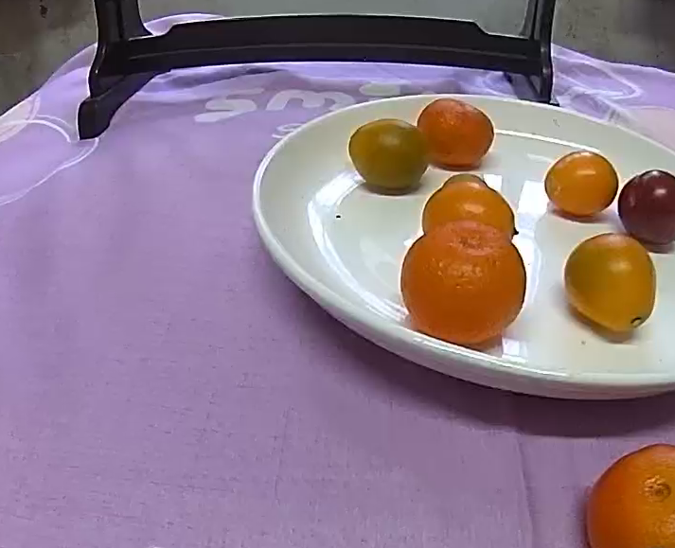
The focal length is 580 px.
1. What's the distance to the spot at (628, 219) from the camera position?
267 millimetres
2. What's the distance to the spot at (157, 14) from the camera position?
1029 millimetres
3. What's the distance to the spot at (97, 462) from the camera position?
180 millimetres
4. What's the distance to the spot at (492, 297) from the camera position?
196 millimetres
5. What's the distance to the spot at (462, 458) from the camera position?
179 millimetres
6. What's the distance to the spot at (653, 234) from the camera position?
259 millimetres
